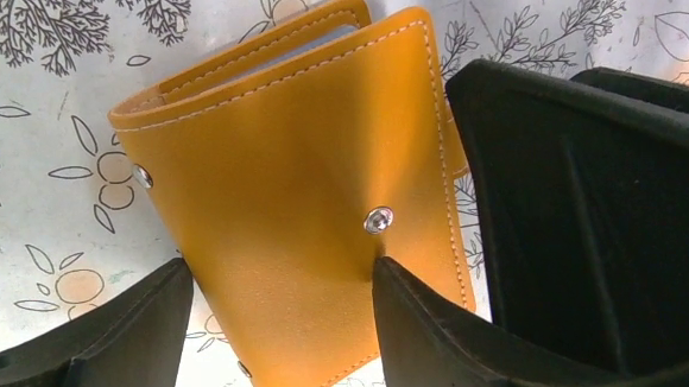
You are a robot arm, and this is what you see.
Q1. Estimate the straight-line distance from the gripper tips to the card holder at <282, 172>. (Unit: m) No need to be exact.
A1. 0.04 m

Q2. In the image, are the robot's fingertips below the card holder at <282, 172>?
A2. yes

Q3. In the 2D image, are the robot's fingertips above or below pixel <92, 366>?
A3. above

